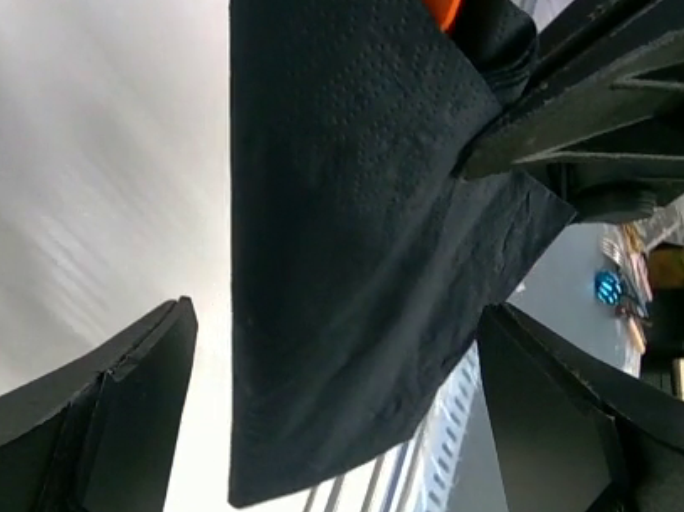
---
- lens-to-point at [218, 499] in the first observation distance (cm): 26.8
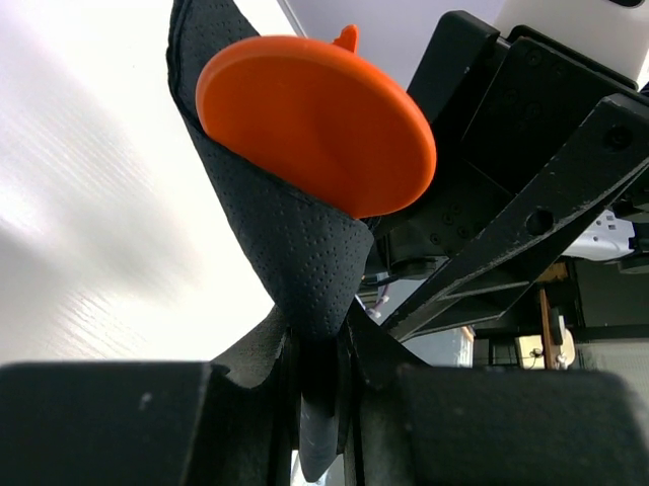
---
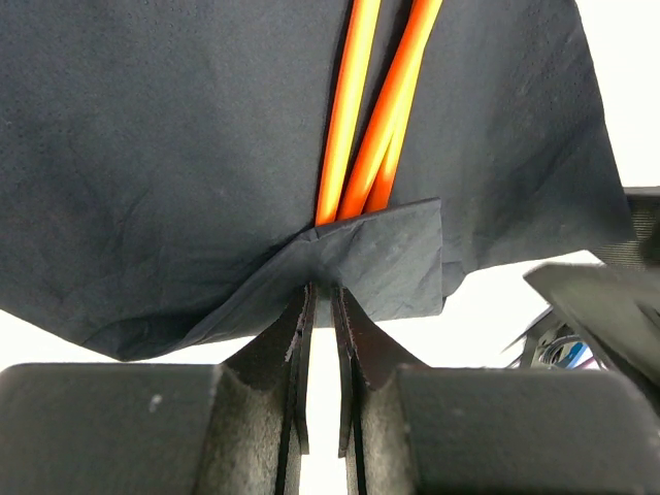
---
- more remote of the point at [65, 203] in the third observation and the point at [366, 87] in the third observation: point at [366, 87] in the third observation
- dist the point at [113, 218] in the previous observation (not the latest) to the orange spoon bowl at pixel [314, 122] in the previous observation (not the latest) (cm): 24.7
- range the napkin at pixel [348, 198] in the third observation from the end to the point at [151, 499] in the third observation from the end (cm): 6.7
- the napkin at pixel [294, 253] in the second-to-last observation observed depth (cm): 9.0
